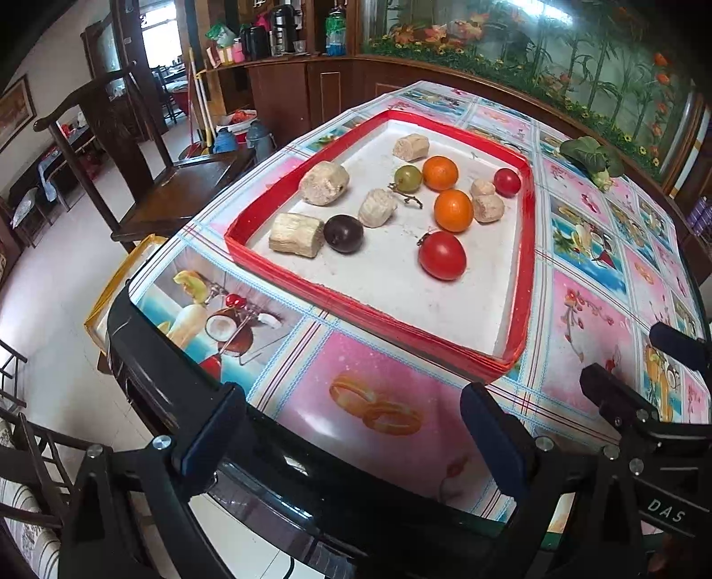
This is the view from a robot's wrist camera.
Operator: What's the as-the-crow-flies distance from the red-rimmed white tray at 527,250 to the dark wooden chair at 134,178? Tell me briefly.
Robot: That's roughly 1019 mm.
Operator: What's the as-the-crow-flies distance from the small red tomato at 506,181 to the dark plum at 343,233? Tell me briefly.
Robot: That's roughly 192 mm.
Operator: What's the as-the-crow-flies distance from the green grape at 407,178 to the large red tomato at 442,255? Tell me briefly.
Robot: That's roughly 100 mm.
Operator: What's the as-the-crow-flies distance from the spot at 348,201 to the spot at 503,290? Tell me briefly.
Robot: That's roughly 148 mm.
Operator: What's the as-the-crow-flies distance from the spot at 188,391 to the spot at 373,479? Tell me briefly.
Robot: That's roughly 115 mm.
Operator: What's the as-the-crow-flies distance from the spot at 430,291 to the spot at 366,201? Tell me briefly.
Robot: That's roughly 82 mm.
Operator: Distance from camera: which is greater, the green grape at 407,178 or the large red tomato at 442,255? Tell me briefly.
Robot: The green grape, it's more distant.
